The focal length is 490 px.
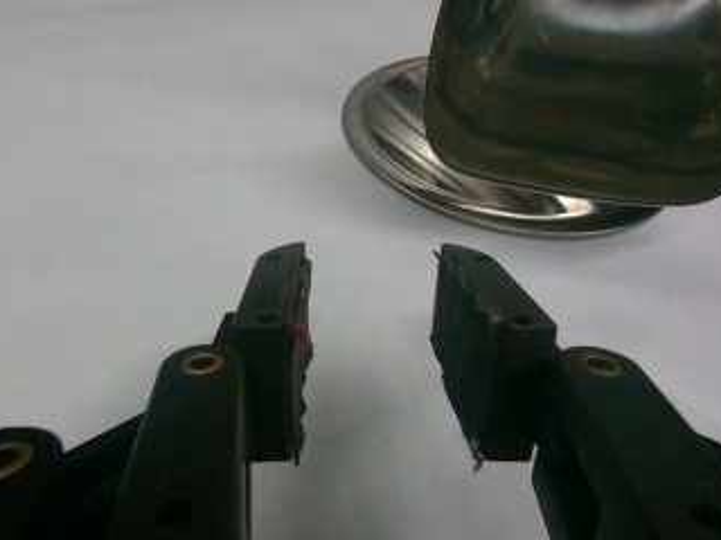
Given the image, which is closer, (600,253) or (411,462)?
(411,462)

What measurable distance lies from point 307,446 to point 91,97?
0.200 meters

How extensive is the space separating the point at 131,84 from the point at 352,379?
0.194 metres

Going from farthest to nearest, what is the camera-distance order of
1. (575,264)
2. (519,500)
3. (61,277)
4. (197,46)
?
(197,46) → (575,264) → (61,277) → (519,500)

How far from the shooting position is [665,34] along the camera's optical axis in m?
0.141

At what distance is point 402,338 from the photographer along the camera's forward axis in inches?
5.87

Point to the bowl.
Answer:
[593, 102]

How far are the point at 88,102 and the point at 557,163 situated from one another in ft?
0.674

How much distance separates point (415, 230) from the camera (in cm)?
18.3

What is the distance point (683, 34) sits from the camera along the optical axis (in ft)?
0.463

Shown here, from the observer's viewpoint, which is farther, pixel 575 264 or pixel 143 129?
pixel 143 129

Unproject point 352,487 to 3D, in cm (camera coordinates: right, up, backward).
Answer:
(-0.2, -5.3, -11.8)

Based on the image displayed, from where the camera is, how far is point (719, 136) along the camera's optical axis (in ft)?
0.493

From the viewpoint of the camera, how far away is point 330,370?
13.9 cm

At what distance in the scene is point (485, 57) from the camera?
148mm

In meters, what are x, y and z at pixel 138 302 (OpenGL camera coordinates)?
(-0.069, -0.010, -0.148)

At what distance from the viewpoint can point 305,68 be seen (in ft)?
0.864

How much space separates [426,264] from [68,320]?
116mm
